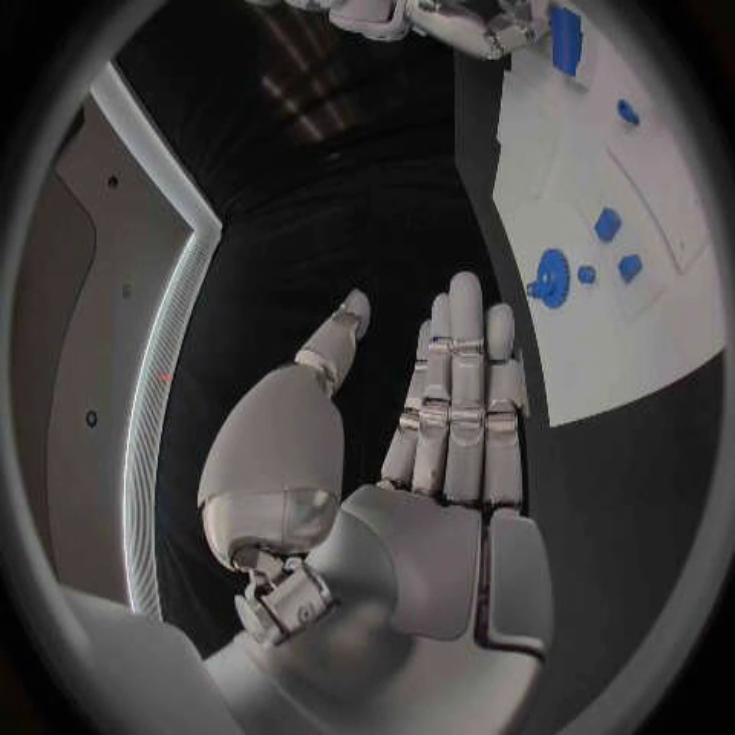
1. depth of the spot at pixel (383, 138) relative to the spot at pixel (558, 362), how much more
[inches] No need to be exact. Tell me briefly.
Roughly 30 in farther from the camera.
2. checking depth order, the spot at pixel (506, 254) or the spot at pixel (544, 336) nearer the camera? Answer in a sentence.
The spot at pixel (544, 336) is nearer.
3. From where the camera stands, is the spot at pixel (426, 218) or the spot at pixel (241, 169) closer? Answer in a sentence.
The spot at pixel (426, 218) is closer to the camera.
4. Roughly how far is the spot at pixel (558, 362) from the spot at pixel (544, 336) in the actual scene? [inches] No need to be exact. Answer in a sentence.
The distance is about 2 in.
